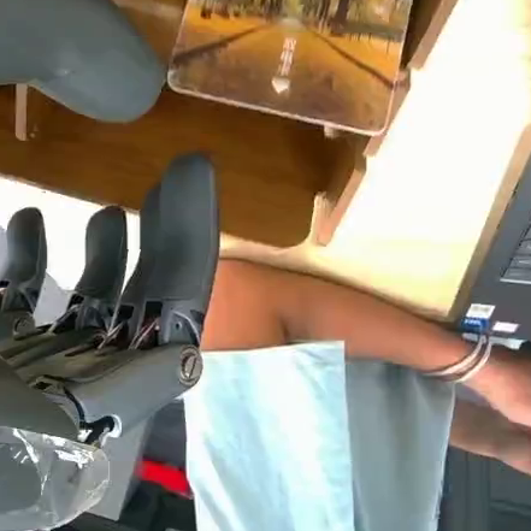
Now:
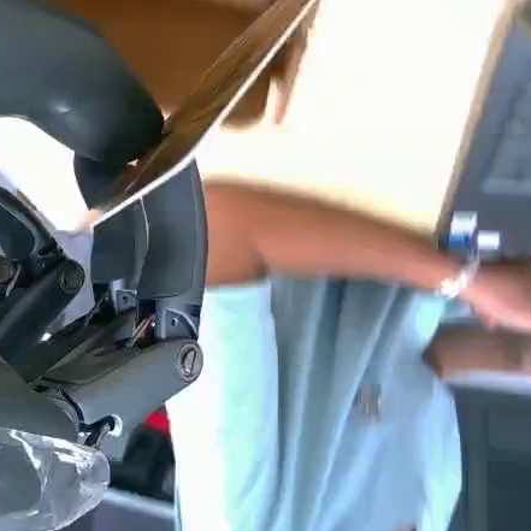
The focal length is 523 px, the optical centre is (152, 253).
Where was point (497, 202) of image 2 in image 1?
[515, 292]
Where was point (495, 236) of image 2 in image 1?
[512, 328]
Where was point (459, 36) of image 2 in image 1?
[485, 147]
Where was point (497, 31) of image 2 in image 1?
[524, 145]
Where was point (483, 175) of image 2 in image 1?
[502, 272]
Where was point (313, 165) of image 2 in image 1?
[330, 249]
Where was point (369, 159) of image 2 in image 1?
[386, 247]
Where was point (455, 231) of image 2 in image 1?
[471, 318]
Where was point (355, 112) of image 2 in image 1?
[376, 205]
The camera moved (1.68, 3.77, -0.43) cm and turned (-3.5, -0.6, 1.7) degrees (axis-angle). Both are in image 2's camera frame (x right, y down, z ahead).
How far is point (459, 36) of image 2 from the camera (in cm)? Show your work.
In image 1: (485, 147)
Lens distortion: small
Without the rotation = (485, 147) rotated by (3.5, 0.6, -1.7) degrees = (494, 102)
Disparity in y = 102 - 36 = 66 px
Pixels from centre = 102 - 253 = -151 px
Depth = (focal length * move down - pixels from centre * move ahead) / disparity = (523 * 3.77 - (-151) * (-0.43)) / 66 = (1971.71 - 64.93) / 66 = 1906.78 / 66 = 28.9 cm
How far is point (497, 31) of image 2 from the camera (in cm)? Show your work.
In image 1: (524, 145)
Lens distortion: too large to triangulate
Depth by eye ≈ 27.8 cm
